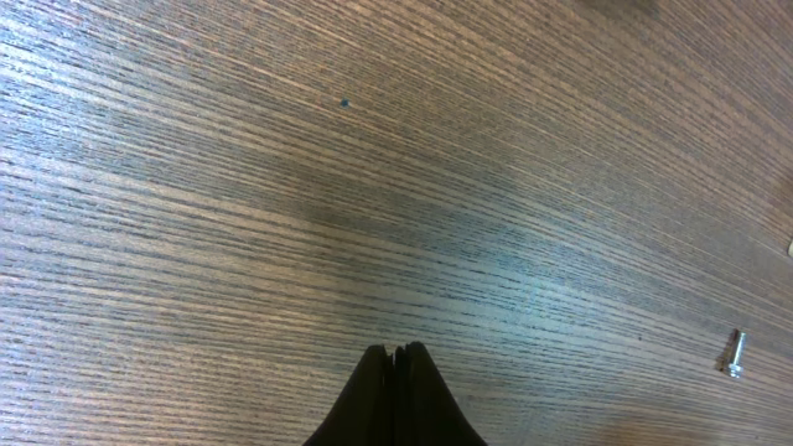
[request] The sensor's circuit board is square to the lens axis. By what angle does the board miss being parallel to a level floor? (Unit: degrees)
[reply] 23
